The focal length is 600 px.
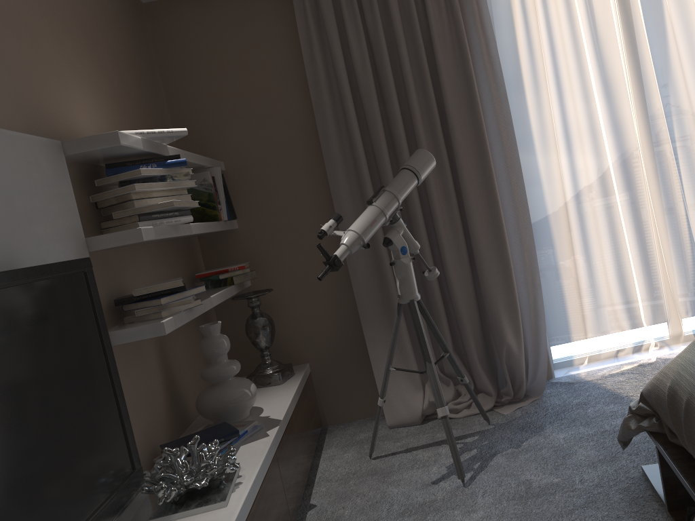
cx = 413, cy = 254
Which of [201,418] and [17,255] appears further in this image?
[201,418]

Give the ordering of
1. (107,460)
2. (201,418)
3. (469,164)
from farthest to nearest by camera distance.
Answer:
(469,164), (201,418), (107,460)

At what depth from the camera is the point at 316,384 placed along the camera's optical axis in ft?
11.2

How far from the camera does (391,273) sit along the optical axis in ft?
10.6

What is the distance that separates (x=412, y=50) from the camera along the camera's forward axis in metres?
3.23

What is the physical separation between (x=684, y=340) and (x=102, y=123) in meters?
3.18

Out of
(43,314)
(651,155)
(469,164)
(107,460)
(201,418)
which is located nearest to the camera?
(43,314)

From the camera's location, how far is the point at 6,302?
4.31 ft

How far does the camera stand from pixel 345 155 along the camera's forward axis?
3.25m

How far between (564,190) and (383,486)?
1872 millimetres

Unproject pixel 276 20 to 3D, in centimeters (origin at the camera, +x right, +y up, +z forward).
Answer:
(-74, 128, 326)

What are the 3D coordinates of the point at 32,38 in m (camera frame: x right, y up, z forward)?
(-1.28, 0.73, 2.01)

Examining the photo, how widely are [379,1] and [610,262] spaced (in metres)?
1.93

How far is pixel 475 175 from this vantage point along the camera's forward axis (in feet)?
10.5

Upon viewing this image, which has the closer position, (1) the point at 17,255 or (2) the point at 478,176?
(1) the point at 17,255

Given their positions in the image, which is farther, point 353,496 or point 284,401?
point 284,401

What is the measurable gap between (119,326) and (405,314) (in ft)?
5.10

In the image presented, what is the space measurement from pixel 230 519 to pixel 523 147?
2.40 metres

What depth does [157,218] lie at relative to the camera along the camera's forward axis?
87.2 inches

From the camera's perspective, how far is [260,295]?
10.0ft

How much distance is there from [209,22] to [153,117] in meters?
0.64

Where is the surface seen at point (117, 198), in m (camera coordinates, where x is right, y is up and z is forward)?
(-1.07, 0.20, 2.15)

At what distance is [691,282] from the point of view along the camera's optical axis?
342 cm
